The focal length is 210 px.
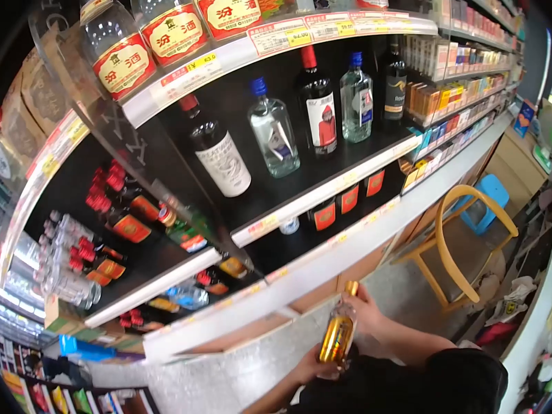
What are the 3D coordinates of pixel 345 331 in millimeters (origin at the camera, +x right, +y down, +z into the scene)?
(158, 283, 402)

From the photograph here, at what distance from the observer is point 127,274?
0.471 m

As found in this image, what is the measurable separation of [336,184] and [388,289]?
1137 millimetres

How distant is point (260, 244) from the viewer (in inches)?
28.80

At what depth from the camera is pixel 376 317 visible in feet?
1.215

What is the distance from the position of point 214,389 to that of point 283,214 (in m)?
1.550

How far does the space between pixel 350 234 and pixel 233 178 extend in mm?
453

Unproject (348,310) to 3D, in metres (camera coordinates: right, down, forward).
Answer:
(0.173, 0.248, 0.444)

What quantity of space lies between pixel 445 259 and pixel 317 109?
0.791 meters

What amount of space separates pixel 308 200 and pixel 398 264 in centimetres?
118.1

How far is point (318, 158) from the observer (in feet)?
1.613

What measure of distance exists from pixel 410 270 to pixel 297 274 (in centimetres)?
98.0

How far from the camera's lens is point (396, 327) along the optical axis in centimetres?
34.8

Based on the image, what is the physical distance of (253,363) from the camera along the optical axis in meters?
1.168

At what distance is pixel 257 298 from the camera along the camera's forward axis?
0.654 metres

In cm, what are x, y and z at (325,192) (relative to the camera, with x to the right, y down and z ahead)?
(10.6, -3.2, 44.4)

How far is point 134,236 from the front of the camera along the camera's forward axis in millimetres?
415

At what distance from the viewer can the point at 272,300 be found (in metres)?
0.659
